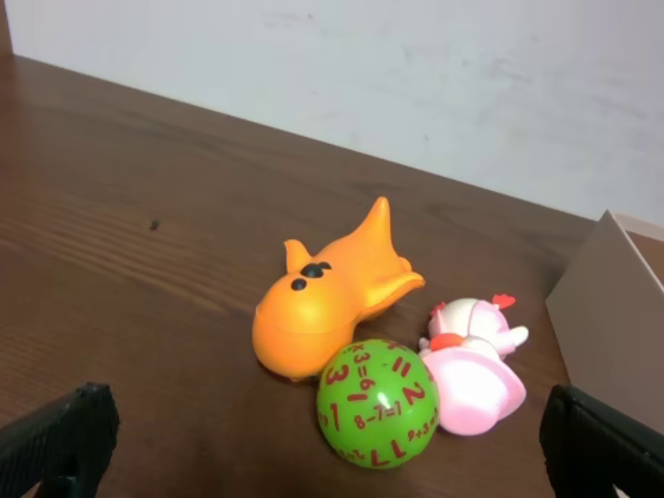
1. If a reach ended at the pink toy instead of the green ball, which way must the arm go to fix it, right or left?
left
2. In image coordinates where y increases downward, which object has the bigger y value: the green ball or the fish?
the green ball
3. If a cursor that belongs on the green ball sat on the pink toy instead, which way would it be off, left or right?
right
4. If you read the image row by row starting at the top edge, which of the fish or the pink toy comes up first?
the fish
